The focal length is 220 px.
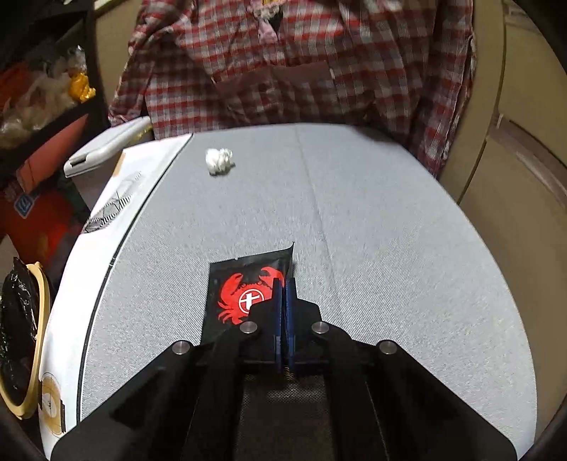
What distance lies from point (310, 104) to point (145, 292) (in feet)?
1.399

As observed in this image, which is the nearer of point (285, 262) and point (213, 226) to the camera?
point (285, 262)

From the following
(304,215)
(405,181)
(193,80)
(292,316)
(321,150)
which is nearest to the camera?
(292,316)

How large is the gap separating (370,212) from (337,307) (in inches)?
4.34

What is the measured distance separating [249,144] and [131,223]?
0.209 meters

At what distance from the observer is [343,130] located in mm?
366

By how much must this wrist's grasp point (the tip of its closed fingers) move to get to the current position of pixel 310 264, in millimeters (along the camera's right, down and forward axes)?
(19, -13, 36)

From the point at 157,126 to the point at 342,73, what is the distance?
0.462m

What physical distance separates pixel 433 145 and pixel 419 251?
0.235 m

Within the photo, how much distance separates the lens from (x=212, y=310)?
0.133 metres

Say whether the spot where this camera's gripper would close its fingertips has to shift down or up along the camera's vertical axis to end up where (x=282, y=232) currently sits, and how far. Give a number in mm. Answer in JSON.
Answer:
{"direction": "up", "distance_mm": 37}

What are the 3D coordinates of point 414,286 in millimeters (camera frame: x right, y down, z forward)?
(103, 42, 146)

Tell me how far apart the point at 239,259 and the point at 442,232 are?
0.204m

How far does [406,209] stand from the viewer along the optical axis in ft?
0.694

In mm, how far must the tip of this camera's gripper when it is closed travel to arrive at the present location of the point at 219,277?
52

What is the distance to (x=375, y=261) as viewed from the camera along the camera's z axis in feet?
0.543

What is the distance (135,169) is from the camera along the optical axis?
0.282m

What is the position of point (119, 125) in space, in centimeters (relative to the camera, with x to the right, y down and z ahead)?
(-45.6, -29.8, 42.1)

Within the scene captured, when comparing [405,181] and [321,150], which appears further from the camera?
[321,150]

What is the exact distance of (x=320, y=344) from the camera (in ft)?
0.242

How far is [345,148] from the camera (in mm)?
312

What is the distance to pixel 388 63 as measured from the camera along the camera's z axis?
21.9 cm

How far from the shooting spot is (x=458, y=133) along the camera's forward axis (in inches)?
8.63

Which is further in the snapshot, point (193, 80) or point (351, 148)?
point (193, 80)

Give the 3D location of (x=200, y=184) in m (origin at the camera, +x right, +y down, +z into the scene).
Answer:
(-0.100, -0.058, 0.243)

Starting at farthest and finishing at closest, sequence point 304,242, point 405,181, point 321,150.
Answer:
1. point 321,150
2. point 405,181
3. point 304,242

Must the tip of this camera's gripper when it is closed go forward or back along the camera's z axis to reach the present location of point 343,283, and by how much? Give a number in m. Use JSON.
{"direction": "forward", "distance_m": 0.023}
